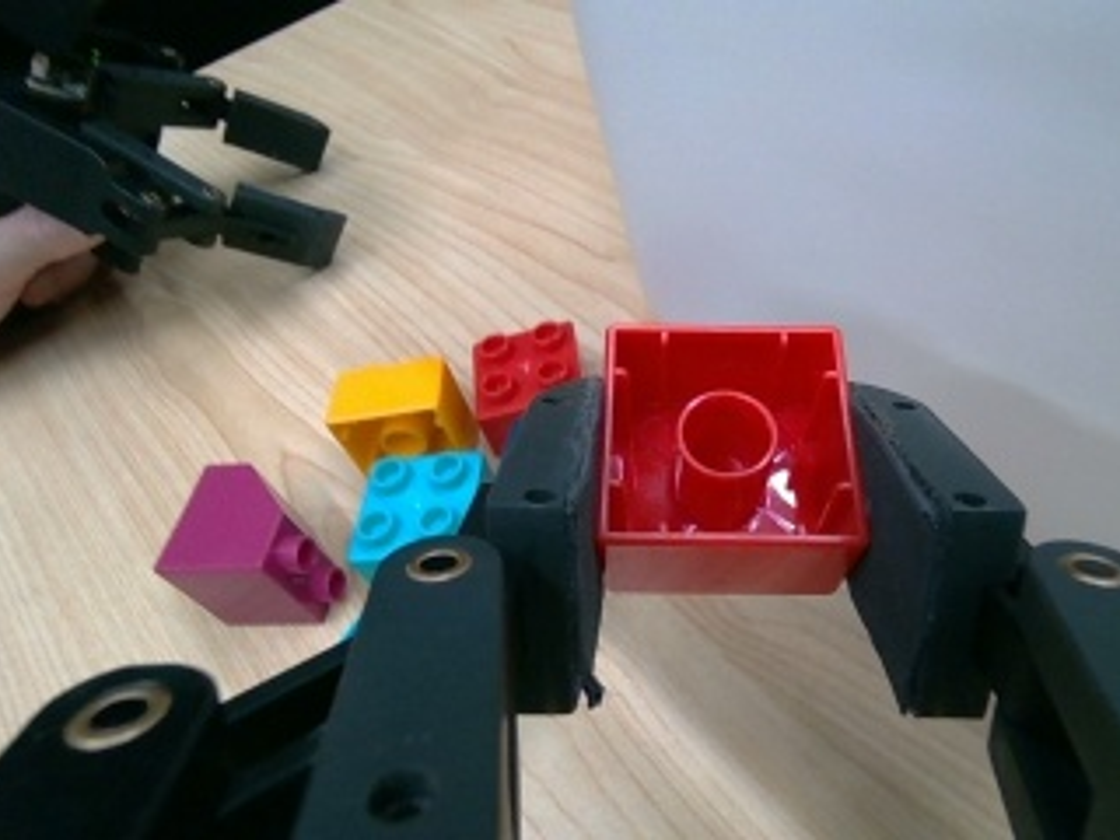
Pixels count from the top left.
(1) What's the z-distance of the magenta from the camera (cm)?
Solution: 18.1
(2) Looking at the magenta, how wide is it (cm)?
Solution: 4.3
